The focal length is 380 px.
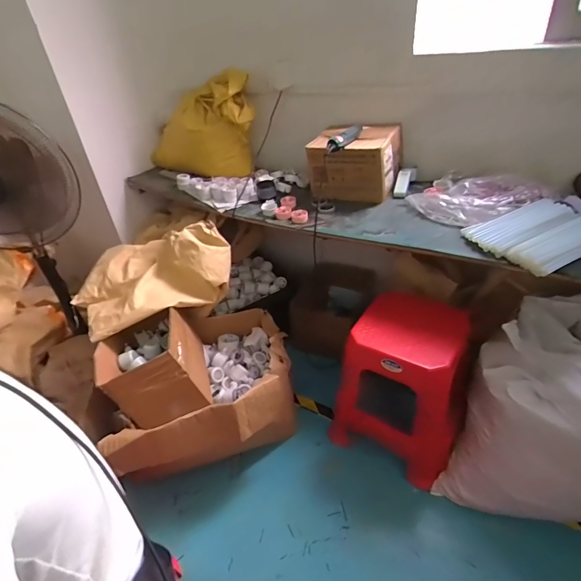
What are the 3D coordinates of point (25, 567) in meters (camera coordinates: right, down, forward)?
(-0.283, 0.297, 0.403)

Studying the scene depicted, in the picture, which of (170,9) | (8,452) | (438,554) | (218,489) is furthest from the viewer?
(170,9)

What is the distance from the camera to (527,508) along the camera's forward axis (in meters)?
0.978

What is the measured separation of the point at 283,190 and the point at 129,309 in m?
0.682

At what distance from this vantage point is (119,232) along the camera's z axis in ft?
5.196

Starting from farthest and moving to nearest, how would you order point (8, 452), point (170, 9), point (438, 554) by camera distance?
point (170, 9)
point (438, 554)
point (8, 452)

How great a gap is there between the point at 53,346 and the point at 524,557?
179.4 centimetres

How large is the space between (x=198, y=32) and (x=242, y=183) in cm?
82.4

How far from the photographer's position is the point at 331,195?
136.8 cm

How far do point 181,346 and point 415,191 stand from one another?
2.977 ft

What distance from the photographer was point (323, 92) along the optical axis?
1.593m

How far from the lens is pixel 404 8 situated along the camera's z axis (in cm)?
115.9

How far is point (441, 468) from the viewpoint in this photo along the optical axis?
112.6cm

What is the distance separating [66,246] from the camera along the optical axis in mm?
1773

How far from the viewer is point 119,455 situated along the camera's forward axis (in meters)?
1.015

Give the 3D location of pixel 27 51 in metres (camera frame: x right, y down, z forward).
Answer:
(-0.914, -0.829, 1.306)

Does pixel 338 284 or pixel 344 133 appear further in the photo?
pixel 338 284

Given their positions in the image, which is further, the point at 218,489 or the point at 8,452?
the point at 218,489

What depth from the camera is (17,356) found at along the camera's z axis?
1.458 metres

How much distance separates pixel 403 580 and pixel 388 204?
108.8 centimetres

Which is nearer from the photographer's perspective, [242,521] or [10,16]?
[242,521]

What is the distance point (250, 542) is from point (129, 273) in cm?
94.4

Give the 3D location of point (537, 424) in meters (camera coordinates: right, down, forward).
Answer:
(0.601, 0.326, 0.917)
